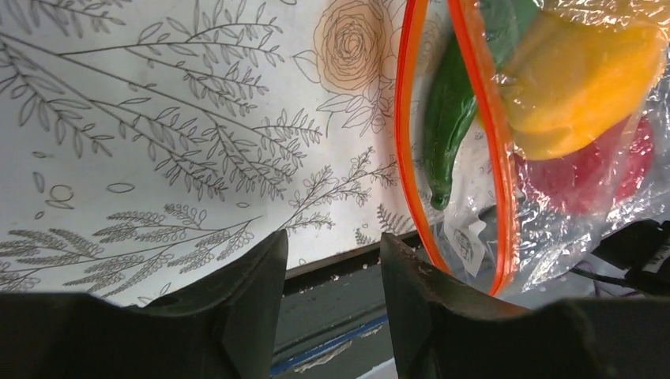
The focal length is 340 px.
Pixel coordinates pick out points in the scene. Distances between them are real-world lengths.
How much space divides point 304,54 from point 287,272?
0.112 m

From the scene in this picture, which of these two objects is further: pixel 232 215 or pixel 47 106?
pixel 232 215

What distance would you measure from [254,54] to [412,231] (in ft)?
0.512

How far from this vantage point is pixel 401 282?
3.79 inches

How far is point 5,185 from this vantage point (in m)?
0.101

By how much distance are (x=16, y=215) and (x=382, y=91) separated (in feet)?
0.484

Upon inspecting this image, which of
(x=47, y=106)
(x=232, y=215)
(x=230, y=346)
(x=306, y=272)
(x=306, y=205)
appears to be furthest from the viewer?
(x=306, y=272)

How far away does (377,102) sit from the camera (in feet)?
0.542

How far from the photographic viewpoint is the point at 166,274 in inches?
5.69

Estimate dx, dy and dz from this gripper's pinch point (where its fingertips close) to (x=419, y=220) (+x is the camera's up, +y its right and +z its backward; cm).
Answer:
(0.3, 4.9, -4.2)

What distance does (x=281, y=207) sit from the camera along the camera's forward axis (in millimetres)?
162

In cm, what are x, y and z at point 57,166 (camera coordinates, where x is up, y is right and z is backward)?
(0.8, -8.9, -10.6)

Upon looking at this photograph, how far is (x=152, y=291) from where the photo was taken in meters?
0.145

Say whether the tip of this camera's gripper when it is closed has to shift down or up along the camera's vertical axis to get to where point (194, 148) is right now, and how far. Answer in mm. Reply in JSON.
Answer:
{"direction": "up", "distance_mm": 35}

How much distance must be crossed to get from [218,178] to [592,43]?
0.170m

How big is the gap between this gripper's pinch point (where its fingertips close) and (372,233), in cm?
6.5

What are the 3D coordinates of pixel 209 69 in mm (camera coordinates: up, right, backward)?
(43, -44, -118)

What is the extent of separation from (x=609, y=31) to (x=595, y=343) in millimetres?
171

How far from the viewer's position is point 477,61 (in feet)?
0.413

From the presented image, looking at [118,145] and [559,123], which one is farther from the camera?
[559,123]

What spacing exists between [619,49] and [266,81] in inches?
6.05

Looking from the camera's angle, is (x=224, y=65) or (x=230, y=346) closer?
(x=230, y=346)

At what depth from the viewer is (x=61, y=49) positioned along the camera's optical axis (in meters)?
0.095

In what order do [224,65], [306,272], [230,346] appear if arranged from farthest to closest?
[306,272] → [224,65] → [230,346]

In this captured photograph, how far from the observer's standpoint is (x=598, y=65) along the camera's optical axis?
0.148m

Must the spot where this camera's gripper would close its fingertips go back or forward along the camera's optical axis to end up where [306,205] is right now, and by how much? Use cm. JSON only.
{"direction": "forward", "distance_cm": 2.1}

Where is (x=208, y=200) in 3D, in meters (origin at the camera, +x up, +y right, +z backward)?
(-0.003, -0.053, -0.140)
